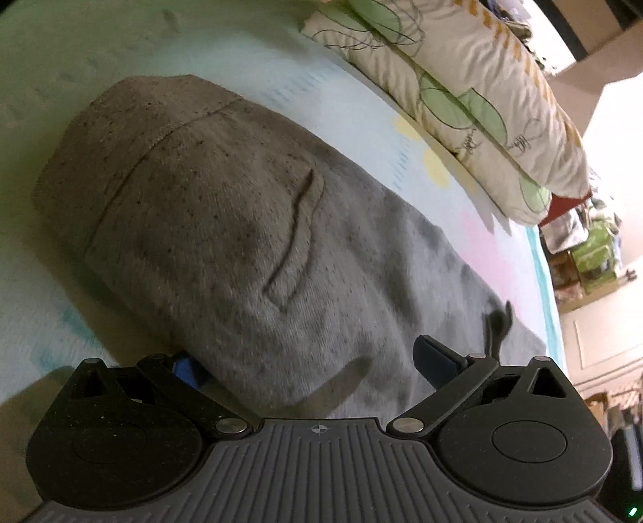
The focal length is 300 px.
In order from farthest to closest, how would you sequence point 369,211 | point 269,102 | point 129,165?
point 269,102 > point 369,211 > point 129,165

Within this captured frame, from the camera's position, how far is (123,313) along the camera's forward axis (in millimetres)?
109

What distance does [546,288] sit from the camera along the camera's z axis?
68.3 cm

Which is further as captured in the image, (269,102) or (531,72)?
(531,72)

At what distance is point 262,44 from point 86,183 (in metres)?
0.32

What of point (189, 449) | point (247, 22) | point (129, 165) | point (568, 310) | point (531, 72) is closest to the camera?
point (189, 449)

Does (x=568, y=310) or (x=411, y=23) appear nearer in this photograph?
(x=411, y=23)

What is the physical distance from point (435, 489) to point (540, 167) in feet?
2.07

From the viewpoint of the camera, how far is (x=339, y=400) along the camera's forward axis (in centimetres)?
13.5

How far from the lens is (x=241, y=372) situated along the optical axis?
0.10m

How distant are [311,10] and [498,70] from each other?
417mm

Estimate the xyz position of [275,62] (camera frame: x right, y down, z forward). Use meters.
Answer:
(-0.050, -0.238, 0.288)

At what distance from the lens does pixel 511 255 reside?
0.54 m

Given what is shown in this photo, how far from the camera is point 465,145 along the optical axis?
49.2 cm

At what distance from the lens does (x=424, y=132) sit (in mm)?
488

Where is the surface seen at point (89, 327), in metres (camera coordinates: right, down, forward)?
(-0.096, 0.025, 0.097)

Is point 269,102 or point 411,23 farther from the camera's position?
point 411,23

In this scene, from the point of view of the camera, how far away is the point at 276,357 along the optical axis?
115 millimetres

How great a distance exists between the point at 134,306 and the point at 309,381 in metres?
0.08

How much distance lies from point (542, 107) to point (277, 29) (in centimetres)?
49.2

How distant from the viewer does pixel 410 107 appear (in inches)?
18.44

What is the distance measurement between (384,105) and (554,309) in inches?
30.08

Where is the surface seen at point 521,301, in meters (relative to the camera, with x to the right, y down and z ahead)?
(0.387, 0.066, 0.472)
